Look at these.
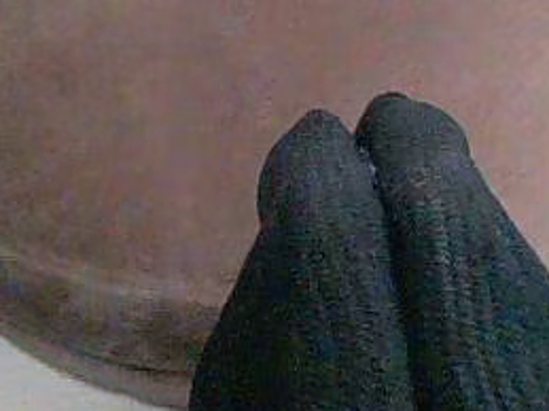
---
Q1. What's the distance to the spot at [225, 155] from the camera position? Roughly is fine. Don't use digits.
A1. forty-two centimetres

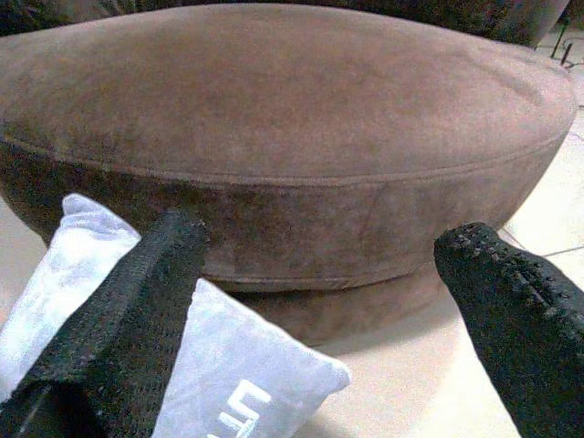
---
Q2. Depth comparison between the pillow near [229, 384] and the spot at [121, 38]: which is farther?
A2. the spot at [121, 38]

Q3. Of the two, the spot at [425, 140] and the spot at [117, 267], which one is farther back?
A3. the spot at [425, 140]

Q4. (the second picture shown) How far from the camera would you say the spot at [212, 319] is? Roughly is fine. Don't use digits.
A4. twenty-seven centimetres

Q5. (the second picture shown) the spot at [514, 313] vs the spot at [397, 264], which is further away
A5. the spot at [397, 264]

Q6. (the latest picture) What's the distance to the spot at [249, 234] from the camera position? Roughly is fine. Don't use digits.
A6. thirty-four centimetres

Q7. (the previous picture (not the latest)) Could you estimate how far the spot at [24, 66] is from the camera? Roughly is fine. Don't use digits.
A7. forty-four centimetres

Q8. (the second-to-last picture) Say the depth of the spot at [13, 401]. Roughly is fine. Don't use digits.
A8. seventy-six centimetres

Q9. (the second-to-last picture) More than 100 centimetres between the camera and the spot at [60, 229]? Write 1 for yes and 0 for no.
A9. 0

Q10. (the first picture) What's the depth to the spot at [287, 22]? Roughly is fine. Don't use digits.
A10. forty-four centimetres

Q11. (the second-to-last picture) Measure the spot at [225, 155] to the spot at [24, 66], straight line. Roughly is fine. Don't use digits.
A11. twelve centimetres

